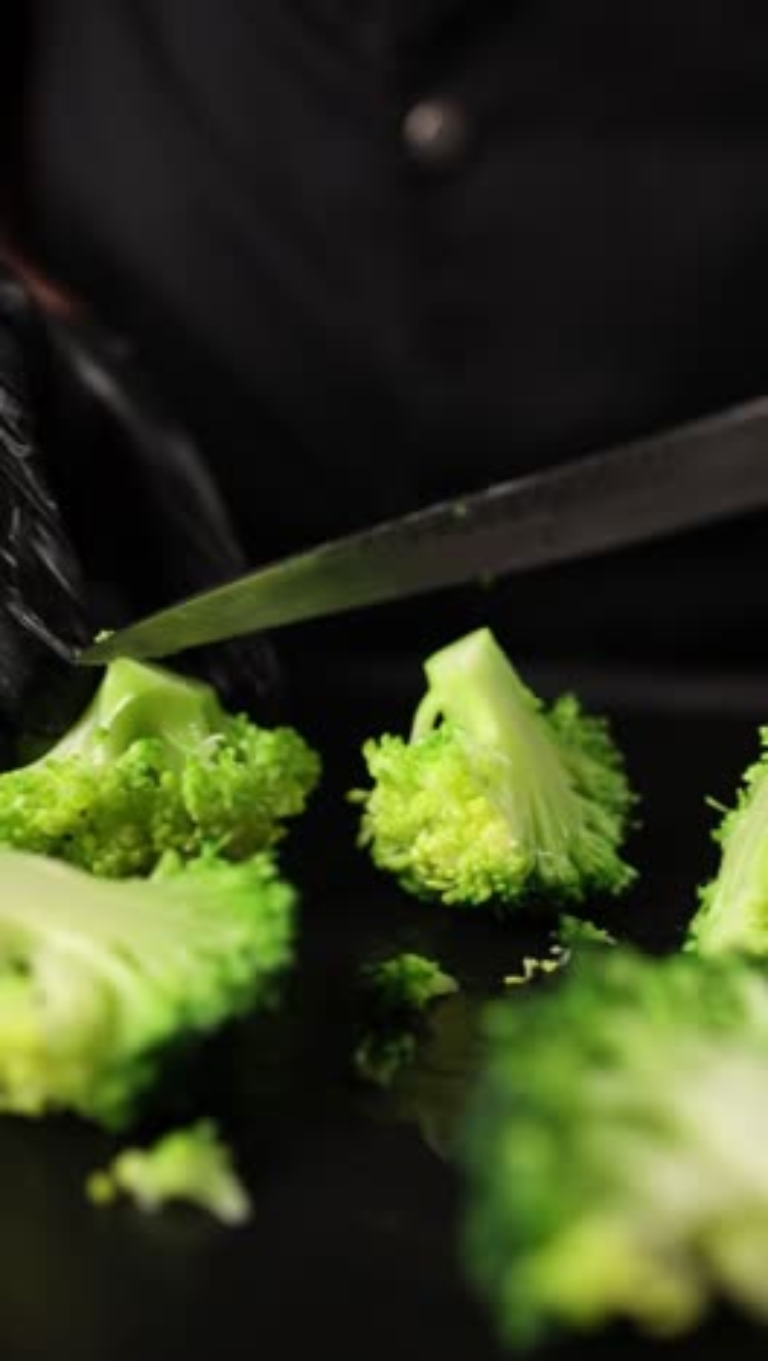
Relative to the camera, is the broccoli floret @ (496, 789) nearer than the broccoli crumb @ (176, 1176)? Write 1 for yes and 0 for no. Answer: 0
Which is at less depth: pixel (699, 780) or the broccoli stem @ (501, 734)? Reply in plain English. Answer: The broccoli stem @ (501, 734), I think.
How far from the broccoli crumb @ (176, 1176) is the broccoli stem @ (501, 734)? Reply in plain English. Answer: About 13.5 centimeters, straight-line.
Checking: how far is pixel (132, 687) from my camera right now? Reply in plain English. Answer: That's 52.2 centimeters.
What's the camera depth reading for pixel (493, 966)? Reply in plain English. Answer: Pixel (493, 966) sits about 49.8 centimeters away.
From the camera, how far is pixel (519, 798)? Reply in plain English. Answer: I'd estimate 51.9 centimeters.
